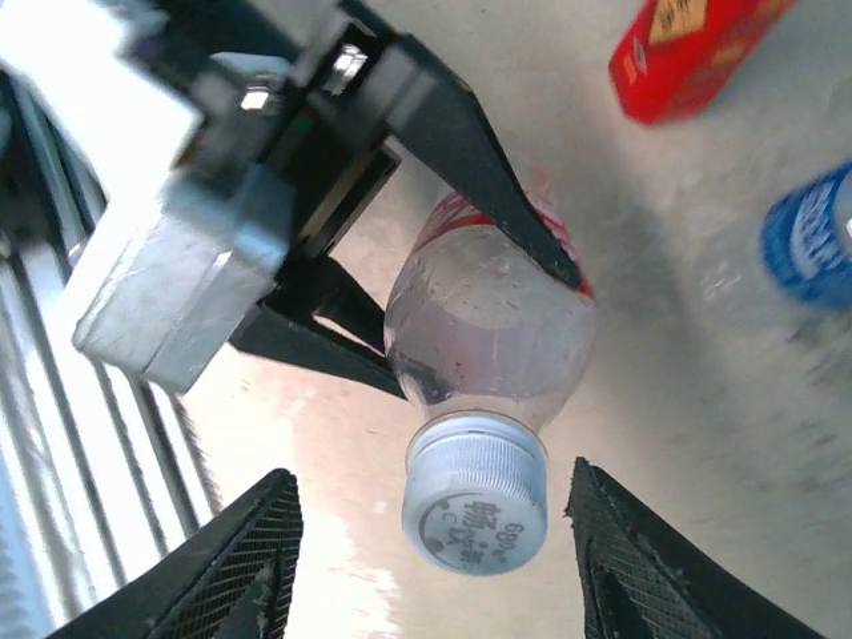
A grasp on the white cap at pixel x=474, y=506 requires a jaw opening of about 1 inch.
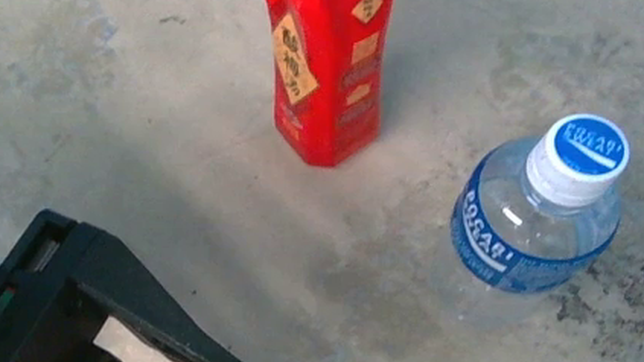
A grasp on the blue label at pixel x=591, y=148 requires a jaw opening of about 1 inch.
